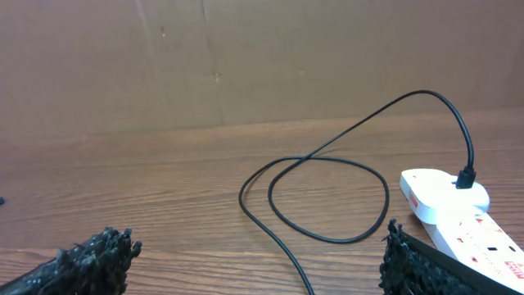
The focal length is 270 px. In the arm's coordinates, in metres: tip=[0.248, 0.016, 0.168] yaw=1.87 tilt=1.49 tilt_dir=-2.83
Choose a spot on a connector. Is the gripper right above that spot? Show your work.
Connector: at (467, 174)
Spot straight below the gripper: below the image
Error right in the image ≈ 0.202 m
Error up in the image ≈ 0.159 m
Image right, in the arm's axes = (cos(yaw), sin(yaw)) = (cos(1.87), sin(1.87)) = (-0.295, 0.956)
Image up, in the arm's axes = (-sin(yaw), cos(yaw)) = (-0.956, -0.295)
Move = error right * image right + error up * image up = 0.202 * (-0.295, 0.956) + 0.159 * (-0.956, -0.295) = (-0.212, 0.146) m
Target = tip + move = (0.248, 0.016) + (-0.212, 0.146) = (0.036, 0.162) m
Length of the move = sqrt((-0.212)^2 + 0.146^2) = 0.257 m
Lined up (within 0.02 m)? 0.257 >= 0.02, so no
